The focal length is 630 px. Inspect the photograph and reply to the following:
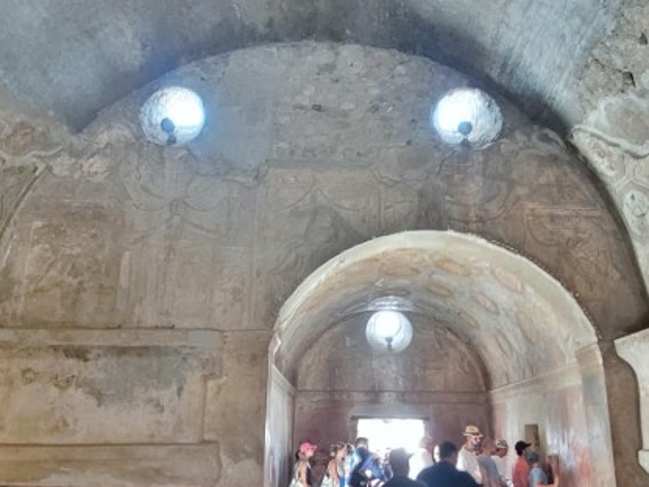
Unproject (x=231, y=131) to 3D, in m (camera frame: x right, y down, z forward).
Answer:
(-0.97, -1.16, 6.74)

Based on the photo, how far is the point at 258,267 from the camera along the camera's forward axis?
639 centimetres

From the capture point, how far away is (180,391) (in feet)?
19.8

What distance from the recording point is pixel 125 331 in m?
6.14

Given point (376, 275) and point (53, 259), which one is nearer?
point (53, 259)

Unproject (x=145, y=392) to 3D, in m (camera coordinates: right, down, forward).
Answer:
(-1.72, 1.45, 6.04)

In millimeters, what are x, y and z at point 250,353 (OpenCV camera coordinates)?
(-718, 1091, 6120)

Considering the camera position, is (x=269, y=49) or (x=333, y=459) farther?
(x=333, y=459)

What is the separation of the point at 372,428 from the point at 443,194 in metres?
7.00

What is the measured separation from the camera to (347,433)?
12012mm

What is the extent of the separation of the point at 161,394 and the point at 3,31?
3.40 metres

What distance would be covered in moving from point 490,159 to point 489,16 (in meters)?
1.45

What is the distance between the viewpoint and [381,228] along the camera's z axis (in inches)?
255

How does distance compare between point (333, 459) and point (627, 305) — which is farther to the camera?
point (333, 459)

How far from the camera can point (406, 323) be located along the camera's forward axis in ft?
40.1

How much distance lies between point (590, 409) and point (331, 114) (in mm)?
4163

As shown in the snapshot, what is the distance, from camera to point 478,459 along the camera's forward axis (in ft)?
27.5

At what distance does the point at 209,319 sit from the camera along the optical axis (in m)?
6.24

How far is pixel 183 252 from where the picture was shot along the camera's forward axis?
6.41 m

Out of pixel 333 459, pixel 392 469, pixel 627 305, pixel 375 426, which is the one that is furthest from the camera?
pixel 375 426

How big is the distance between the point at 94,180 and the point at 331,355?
6941 millimetres

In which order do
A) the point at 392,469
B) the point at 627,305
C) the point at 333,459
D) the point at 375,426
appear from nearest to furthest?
the point at 392,469
the point at 627,305
the point at 333,459
the point at 375,426

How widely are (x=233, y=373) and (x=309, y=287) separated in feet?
4.21
